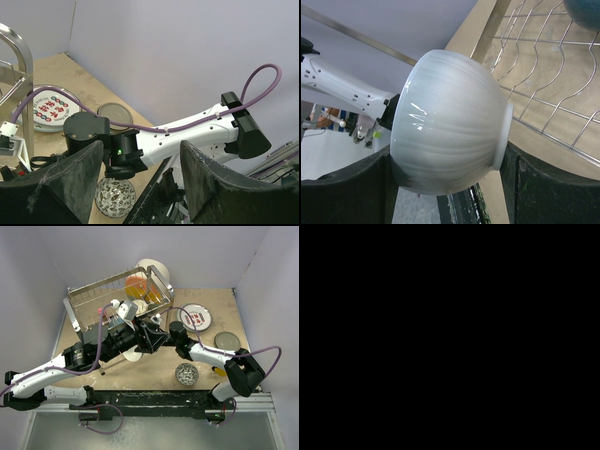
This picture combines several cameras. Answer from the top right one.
The span of the white bowl seen at (x=446, y=121) from edge to edge is 0.069 metres.
